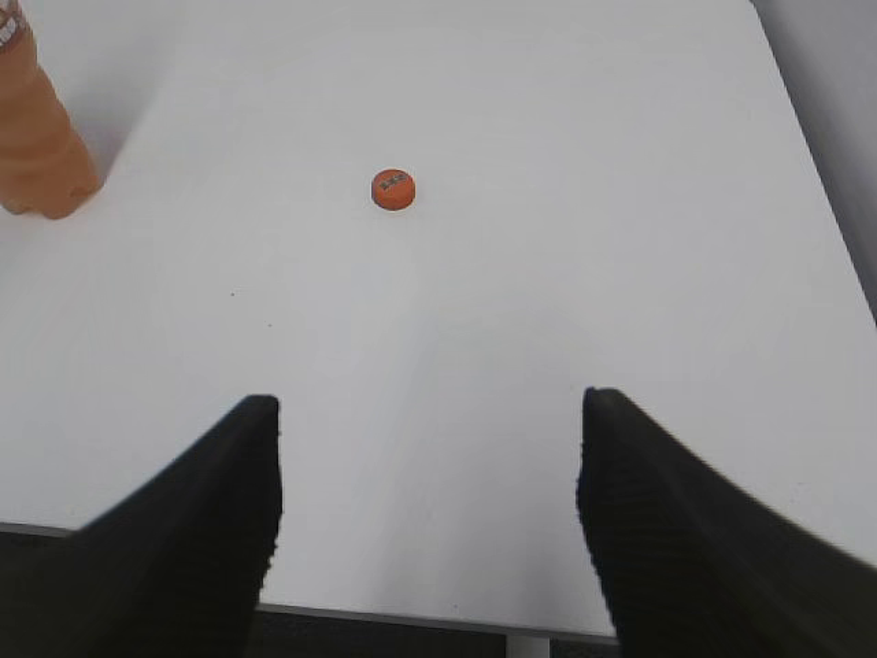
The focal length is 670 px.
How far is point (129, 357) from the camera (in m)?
0.376
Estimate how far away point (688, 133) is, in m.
0.521
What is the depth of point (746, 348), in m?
0.406
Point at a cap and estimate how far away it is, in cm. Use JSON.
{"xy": [393, 187], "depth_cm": 45.1}
